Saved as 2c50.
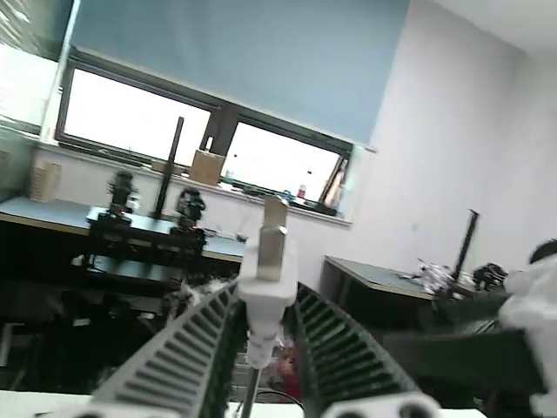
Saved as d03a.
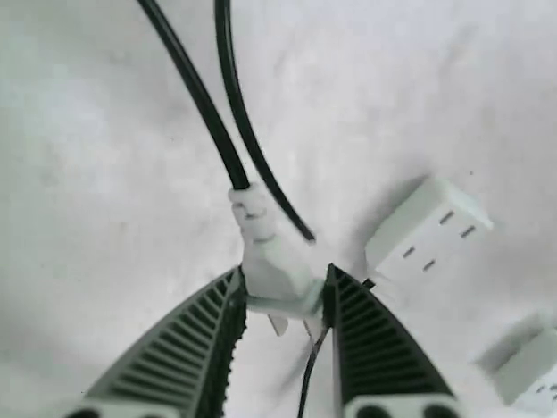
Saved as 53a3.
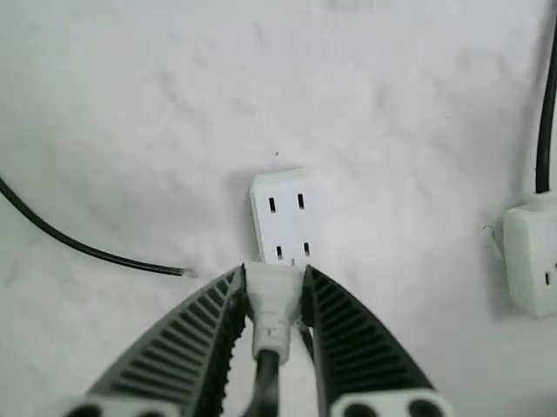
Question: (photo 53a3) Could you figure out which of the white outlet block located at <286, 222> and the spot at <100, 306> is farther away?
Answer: The spot at <100, 306>

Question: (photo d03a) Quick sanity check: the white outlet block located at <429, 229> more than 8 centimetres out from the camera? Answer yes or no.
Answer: Yes

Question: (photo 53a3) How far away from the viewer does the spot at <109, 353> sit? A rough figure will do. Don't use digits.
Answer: Twenty-two centimetres

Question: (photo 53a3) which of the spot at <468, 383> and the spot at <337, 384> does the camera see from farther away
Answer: The spot at <468, 383>

